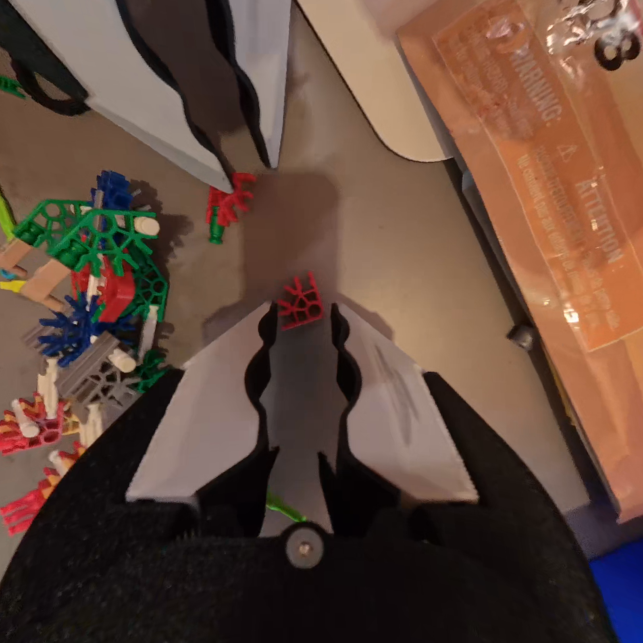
the point at 435,242 distance from viewpoint: 16 centimetres
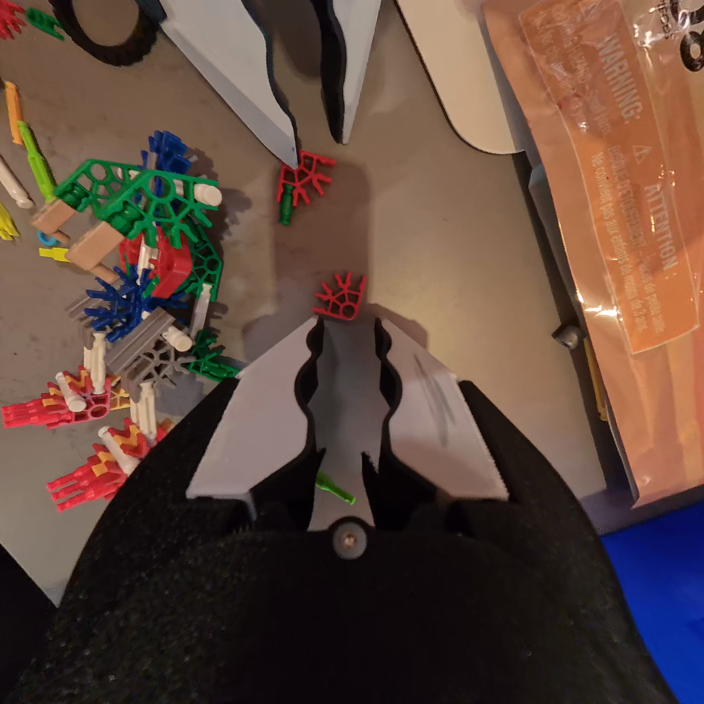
the point at 103,74 distance from viewpoint: 14 centimetres
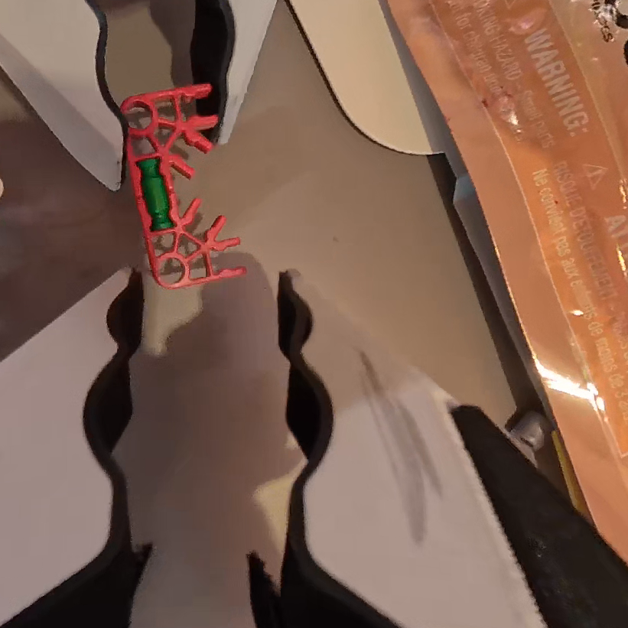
the point at 433,613 distance from viewpoint: 7 centimetres
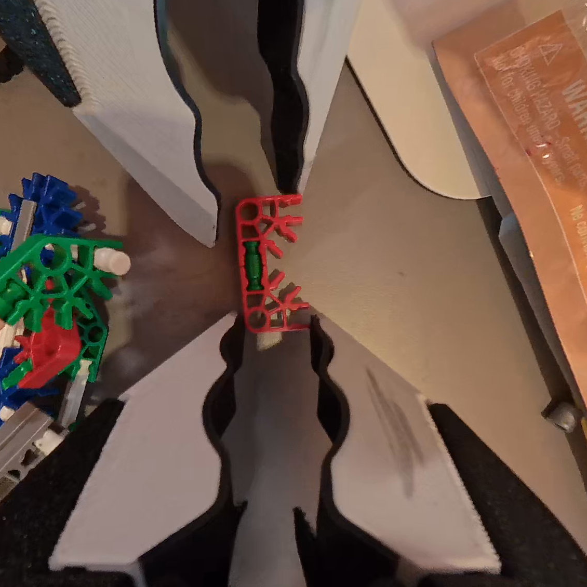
the point at 63,456 distance from viewpoint: 7 centimetres
